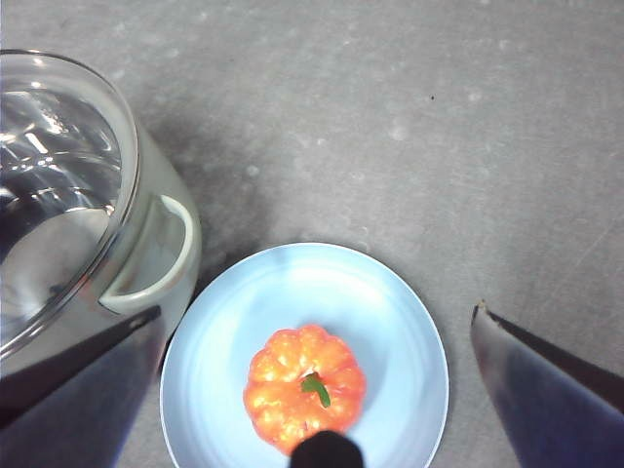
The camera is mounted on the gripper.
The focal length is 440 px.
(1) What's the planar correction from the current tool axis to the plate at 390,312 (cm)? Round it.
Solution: right 6 and down 11
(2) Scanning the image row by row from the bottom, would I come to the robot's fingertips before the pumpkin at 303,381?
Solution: no
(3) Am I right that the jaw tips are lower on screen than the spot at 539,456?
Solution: no
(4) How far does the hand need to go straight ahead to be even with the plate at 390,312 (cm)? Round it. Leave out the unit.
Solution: 18
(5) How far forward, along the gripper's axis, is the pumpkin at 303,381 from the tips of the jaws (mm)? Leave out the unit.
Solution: 106
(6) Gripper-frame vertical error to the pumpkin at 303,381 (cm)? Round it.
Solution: down 11
